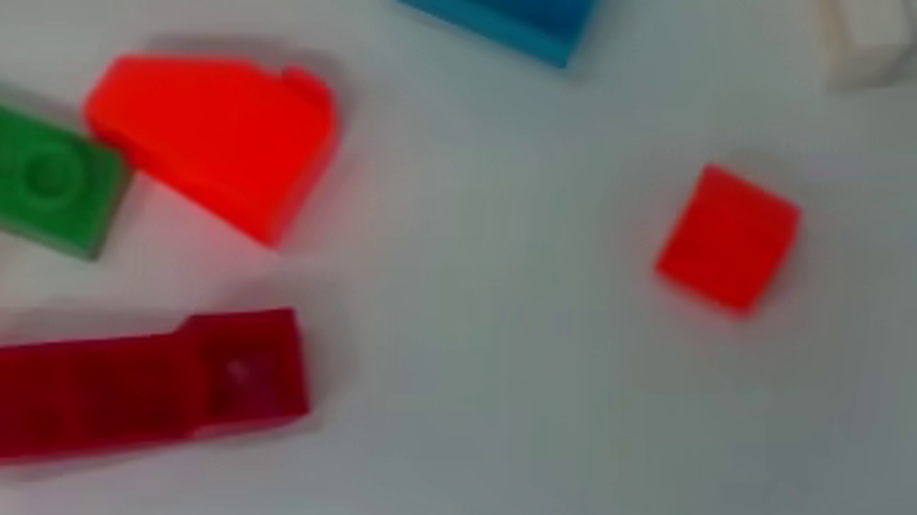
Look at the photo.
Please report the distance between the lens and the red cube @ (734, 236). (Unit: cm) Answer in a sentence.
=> The estimated depth of the red cube @ (734, 236) from the camera is 24.2 cm.
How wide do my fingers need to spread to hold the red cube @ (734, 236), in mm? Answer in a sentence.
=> Width-wise, the red cube @ (734, 236) comes in at 16 mm.
